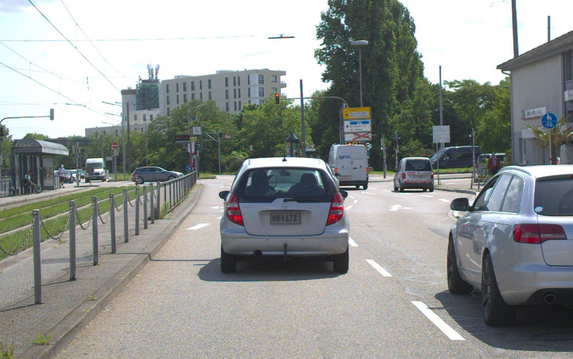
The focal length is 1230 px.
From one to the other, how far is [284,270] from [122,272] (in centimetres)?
260

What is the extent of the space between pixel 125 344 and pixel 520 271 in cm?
333

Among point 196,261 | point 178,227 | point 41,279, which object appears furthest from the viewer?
point 178,227

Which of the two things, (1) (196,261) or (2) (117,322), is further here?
(1) (196,261)

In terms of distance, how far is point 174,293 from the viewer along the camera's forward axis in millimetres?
14123

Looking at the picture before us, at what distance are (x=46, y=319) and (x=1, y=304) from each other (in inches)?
58.5

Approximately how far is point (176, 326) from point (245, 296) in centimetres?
260

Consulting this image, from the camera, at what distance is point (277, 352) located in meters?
9.65

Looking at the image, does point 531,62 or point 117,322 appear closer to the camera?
point 117,322

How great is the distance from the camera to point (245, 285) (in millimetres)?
14904

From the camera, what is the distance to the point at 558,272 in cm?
986

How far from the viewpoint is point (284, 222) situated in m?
16.1

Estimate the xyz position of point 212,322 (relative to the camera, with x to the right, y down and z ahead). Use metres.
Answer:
(-0.69, 1.33, 11.53)

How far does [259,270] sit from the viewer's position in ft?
56.1

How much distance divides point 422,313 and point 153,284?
400 centimetres

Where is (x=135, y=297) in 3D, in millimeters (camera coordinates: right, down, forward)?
(-1669, 1289, 13549)

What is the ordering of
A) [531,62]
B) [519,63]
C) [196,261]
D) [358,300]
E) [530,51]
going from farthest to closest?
[530,51]
[519,63]
[531,62]
[196,261]
[358,300]

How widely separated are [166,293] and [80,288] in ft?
3.56

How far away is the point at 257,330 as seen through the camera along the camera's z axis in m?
10.9

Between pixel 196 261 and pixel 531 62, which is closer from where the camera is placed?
pixel 196 261

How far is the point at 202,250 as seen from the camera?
21.1 metres

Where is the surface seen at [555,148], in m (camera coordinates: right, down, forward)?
(11.73, -1.35, 53.41)

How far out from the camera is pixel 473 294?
13346mm
